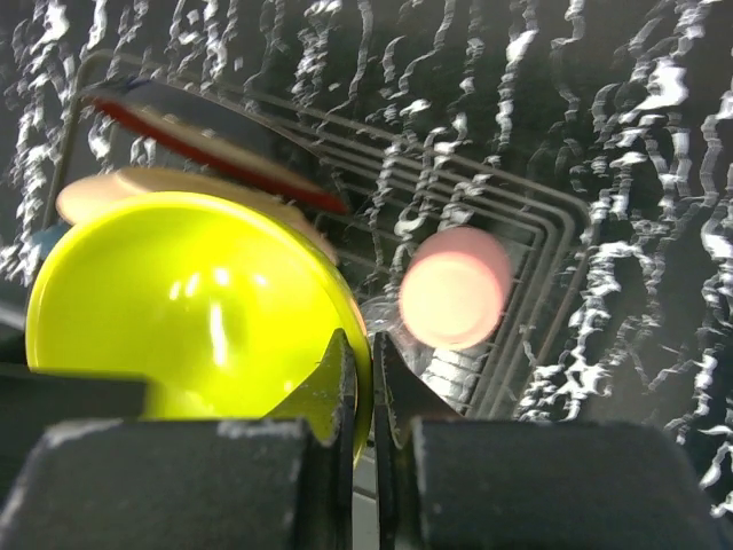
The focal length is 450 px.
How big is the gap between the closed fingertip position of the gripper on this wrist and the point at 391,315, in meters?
0.284

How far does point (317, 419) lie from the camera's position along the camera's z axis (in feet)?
0.250

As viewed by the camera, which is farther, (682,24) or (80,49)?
(80,49)

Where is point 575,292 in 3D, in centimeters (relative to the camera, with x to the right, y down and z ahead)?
(18.2, 1.1, 39.7)

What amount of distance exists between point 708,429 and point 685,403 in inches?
1.12

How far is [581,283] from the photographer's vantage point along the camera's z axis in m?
0.396

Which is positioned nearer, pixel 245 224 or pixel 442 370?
pixel 245 224

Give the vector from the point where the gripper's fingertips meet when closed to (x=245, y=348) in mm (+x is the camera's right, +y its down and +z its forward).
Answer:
(-44, 6, 13)

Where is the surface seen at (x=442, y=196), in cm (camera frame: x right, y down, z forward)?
(6.6, -7.7, 41.2)

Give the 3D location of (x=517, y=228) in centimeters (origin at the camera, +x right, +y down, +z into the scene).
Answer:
(13.1, -4.6, 40.2)

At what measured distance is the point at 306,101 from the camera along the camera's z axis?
42.9cm

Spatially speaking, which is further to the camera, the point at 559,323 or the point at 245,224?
the point at 559,323

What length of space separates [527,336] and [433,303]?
0.178 meters

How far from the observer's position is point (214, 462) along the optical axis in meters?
0.033

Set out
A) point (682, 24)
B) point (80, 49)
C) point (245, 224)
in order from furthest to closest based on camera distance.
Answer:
point (80, 49), point (682, 24), point (245, 224)

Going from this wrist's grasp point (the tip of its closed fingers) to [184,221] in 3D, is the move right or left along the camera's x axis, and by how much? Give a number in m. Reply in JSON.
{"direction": "left", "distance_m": 0.054}

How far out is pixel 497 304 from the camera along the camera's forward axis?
26.3cm

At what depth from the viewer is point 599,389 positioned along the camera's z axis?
15.78 inches

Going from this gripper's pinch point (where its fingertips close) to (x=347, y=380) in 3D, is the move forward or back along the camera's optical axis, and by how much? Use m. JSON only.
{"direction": "back", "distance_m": 0.048}

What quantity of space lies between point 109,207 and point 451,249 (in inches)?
7.70

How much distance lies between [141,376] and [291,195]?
10.50 inches

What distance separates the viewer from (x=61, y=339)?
143mm

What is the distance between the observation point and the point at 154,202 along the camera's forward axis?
120 mm

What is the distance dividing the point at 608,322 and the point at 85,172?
55.2 centimetres

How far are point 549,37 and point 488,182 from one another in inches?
5.20

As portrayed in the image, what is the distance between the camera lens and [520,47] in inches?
15.25

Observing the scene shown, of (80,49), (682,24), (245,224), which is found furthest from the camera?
(80,49)
